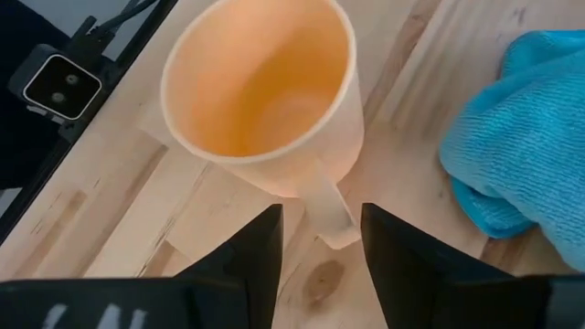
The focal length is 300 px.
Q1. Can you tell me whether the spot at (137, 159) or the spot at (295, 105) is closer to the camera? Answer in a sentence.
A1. Measured from the camera, the closer of the spot at (137, 159) and the spot at (295, 105) is the spot at (295, 105).

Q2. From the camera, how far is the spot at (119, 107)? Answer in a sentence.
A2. The spot at (119, 107) has a depth from the camera of 10.3 in.

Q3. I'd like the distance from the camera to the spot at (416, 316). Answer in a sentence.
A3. The spot at (416, 316) has a depth from the camera of 2.6 in.

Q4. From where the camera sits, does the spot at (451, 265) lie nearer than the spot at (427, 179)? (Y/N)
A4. Y

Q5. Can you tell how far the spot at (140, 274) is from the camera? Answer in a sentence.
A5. The estimated depth of the spot at (140, 274) from the camera is 8.1 in.

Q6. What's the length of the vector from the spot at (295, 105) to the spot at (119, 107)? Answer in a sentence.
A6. The real-world distance between the spot at (295, 105) and the spot at (119, 107) is approximately 6.9 in.

